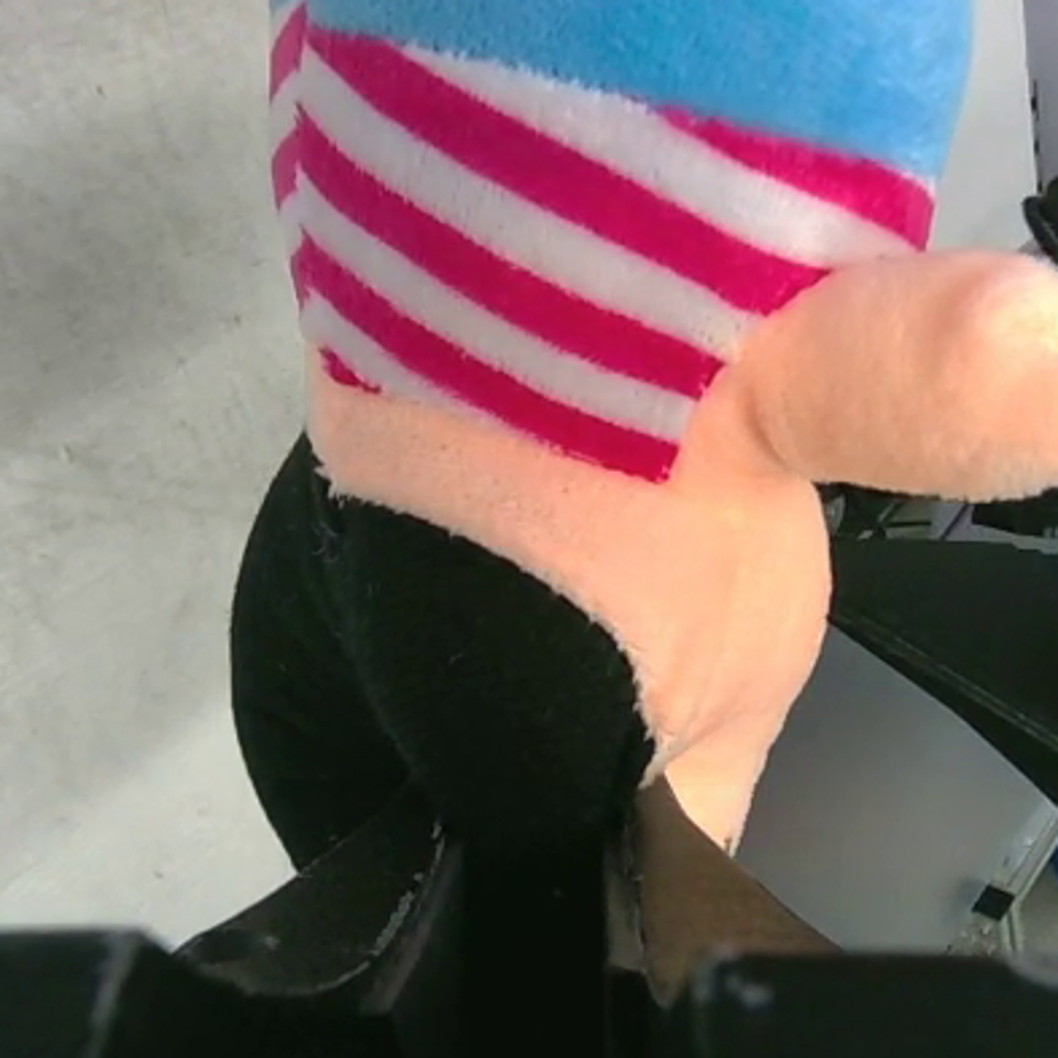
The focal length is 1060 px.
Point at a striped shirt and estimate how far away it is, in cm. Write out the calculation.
Pixel: (545, 254)
Endpoints: (515, 428), (610, 91)
Apparent span = √((610 - 515)² + (428 - 91)²) = 350 px
Actual span ≈ 3.3 cm
Distance from the camera = focal length × actual span / apparent span = 1060 × 3.3 / 350 = 10.0 cm
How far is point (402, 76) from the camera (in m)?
0.099
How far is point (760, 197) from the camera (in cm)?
9.8
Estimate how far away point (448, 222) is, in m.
0.102
